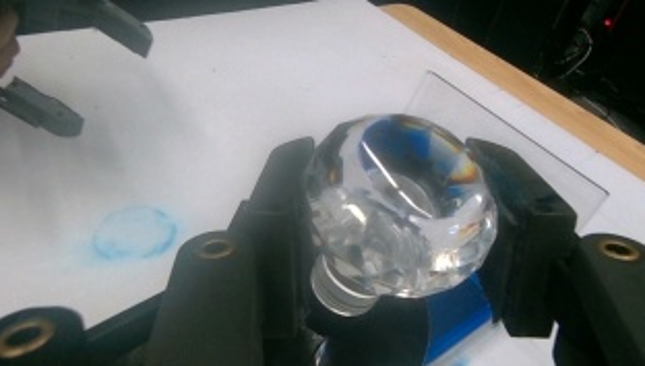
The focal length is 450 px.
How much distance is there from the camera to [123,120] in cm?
37.5

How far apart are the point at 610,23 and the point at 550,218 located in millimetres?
2114

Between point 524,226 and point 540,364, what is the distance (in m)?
0.218

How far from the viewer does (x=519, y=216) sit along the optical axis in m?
0.075

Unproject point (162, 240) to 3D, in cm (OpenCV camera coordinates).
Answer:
(-10.0, 3.6, 29.1)

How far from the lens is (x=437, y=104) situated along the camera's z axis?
29.7 cm

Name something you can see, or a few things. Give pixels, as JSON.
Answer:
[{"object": "clear faceted-knob stamp", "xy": [402, 203]}]

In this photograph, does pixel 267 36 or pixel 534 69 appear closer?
pixel 267 36

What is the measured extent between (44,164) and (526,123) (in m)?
0.416

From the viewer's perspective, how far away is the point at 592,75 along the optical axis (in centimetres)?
182.3

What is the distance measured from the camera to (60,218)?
29.7cm

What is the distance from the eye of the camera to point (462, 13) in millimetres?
1465

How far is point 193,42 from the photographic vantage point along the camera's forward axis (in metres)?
0.485

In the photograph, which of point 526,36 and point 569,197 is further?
point 526,36

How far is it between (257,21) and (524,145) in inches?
15.28

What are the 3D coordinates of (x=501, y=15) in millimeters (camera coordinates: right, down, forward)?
(600, -562, 1445)

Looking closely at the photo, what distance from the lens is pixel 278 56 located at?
48.1 cm

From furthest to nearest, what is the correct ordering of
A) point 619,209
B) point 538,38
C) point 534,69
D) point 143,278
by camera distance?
point 534,69, point 538,38, point 619,209, point 143,278
